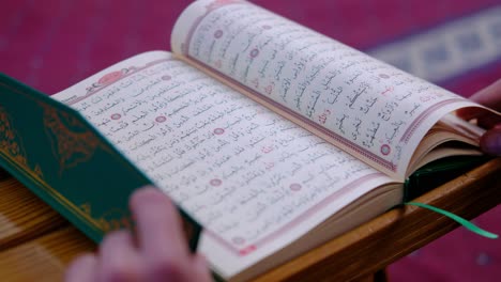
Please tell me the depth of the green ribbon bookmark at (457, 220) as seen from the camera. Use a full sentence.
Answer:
Relative to the camera, the green ribbon bookmark at (457, 220) sits at a depth of 697 mm.
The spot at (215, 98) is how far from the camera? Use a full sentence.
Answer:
The z-distance from the camera to the spot at (215, 98) is 783 mm.
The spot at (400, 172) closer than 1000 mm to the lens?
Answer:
Yes.
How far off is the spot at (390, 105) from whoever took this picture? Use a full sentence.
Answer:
The photo places the spot at (390, 105) at a depth of 721 mm.
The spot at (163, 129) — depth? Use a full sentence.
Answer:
The range from the camera to the spot at (163, 129) is 746 mm.
